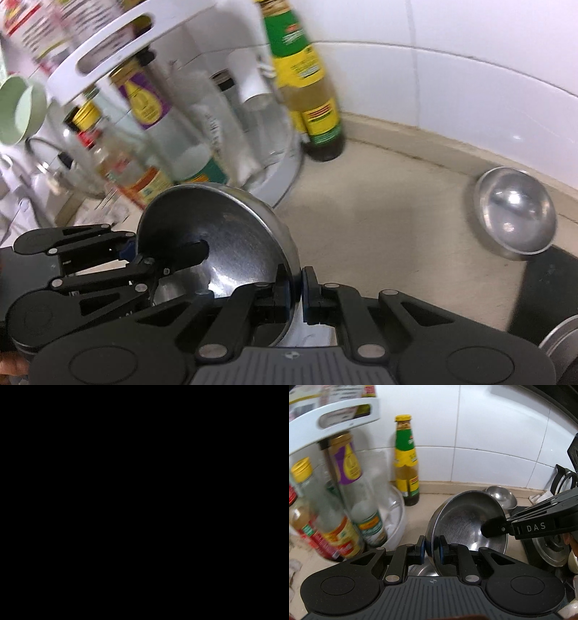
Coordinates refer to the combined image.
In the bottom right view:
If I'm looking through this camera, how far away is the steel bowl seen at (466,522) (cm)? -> About 17.2 centimetres
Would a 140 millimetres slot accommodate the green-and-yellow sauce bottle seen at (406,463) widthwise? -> Yep
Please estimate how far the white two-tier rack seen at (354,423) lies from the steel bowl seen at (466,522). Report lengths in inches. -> About 7.9 inches
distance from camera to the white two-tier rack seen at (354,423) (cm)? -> About 12.6 centimetres
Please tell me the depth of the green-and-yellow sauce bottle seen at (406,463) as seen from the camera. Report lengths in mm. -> About 320 millimetres
